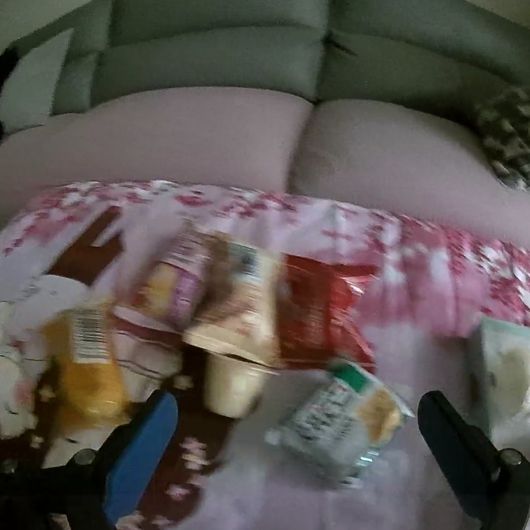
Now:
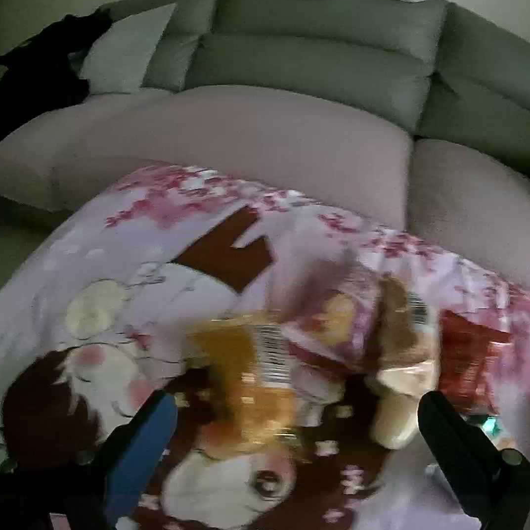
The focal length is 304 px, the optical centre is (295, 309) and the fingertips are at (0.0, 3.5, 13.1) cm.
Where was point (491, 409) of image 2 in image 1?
[362, 358]
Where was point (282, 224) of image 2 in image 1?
[137, 214]
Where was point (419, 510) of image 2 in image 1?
[280, 487]
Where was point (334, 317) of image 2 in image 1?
[156, 287]
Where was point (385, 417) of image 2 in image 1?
[209, 381]
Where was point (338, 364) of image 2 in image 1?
[170, 334]
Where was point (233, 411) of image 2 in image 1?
[66, 392]
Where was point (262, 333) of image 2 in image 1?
[81, 315]
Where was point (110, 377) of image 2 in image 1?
[2, 383]
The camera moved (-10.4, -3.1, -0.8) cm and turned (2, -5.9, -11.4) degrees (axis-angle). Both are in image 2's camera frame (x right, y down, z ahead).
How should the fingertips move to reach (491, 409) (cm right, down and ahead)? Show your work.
Match in image 1: (362, 358)
Lens distortion: too large to triangulate
Estimated depth ≈ 20.2 cm
Right of the camera ≈ 16.1 cm
Down from the camera ≈ 8.2 cm
From the fingertips = (right, down, depth) − fingertips = (16.1, 8.2, 20.2) − (0.0, 3.5, 13.1) = (16.1, 4.7, 7.1) cm
Would the fingertips close on that exact spot? no
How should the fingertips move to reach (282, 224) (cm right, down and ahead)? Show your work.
Match in image 1: (137, 214)
Lens distortion: too large to triangulate
Estimated depth ≈ 31.7 cm
Right of the camera ≈ -1.4 cm
Down from the camera ≈ -9.1 cm
From the fingertips = (right, down, depth) − fingertips = (-1.4, -9.1, 31.7) − (0.0, 3.5, 13.1) = (-1.4, -12.6, 18.6) cm
Would the fingertips close on that exact spot? no
